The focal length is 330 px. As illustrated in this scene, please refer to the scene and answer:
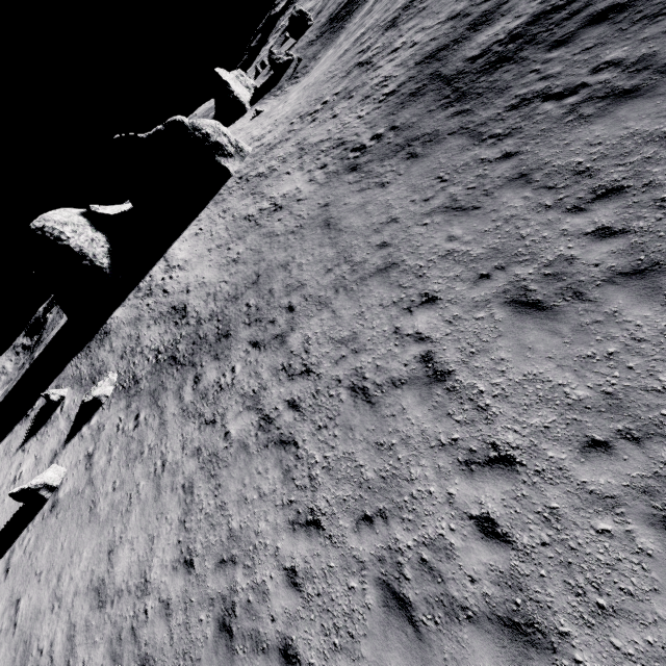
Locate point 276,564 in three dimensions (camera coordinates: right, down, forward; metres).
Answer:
(-1.22, 4.99, 7.18)

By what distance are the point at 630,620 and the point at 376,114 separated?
1926cm

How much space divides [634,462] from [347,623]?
5.20 meters

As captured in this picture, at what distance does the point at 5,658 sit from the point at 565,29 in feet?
86.2

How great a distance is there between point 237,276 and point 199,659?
1409 centimetres

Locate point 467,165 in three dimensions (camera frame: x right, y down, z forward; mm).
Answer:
(4097, -5078, 10125)

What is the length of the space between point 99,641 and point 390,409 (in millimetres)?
10104

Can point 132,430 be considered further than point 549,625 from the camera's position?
Yes

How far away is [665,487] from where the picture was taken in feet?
13.9

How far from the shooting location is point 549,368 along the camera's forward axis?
5.81 m

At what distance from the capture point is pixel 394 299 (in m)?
9.24

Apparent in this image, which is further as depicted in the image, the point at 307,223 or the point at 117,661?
the point at 307,223

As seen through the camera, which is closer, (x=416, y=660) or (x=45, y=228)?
(x=416, y=660)

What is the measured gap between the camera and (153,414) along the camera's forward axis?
46.9 feet

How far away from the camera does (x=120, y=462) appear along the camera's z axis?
13.6 metres

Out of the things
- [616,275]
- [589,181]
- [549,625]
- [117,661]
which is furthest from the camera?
[117,661]

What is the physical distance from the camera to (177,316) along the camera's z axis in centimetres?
1870

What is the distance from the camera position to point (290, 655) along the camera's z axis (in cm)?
602

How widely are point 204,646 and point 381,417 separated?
616cm

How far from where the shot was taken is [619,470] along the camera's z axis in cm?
458

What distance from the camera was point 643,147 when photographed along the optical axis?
6.75 meters

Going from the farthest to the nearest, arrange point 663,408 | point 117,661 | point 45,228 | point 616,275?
point 45,228 > point 117,661 > point 616,275 > point 663,408

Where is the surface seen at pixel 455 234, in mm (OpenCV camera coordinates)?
(3310, -2662, 9016)
